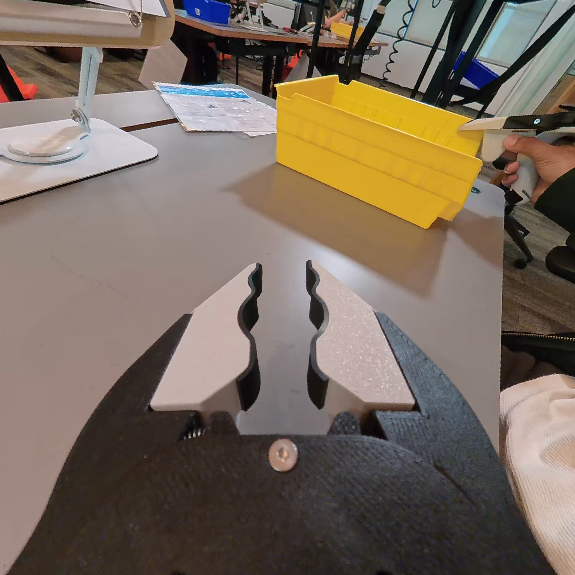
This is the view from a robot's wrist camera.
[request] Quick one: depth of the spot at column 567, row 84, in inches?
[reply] 98.2
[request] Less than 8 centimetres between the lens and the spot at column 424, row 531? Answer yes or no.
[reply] yes
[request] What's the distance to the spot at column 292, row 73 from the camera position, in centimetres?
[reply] 270.1
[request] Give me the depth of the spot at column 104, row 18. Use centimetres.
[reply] 22.6
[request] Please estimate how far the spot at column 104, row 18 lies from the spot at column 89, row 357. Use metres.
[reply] 0.305
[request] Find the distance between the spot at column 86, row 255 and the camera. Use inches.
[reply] 8.7
